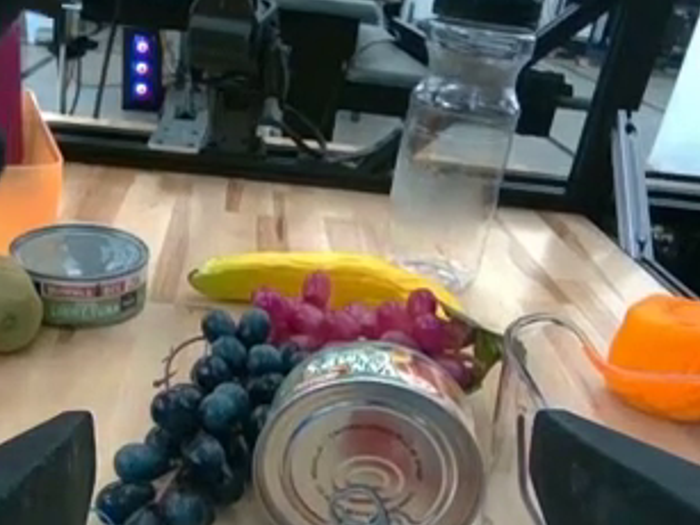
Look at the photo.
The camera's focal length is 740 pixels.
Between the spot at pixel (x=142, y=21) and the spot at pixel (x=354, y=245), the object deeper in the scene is the spot at pixel (x=142, y=21).
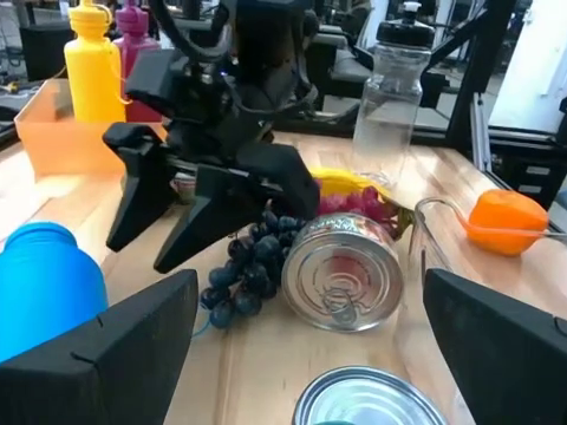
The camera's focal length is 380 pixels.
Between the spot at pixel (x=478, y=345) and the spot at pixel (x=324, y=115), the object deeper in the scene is the spot at pixel (x=324, y=115).
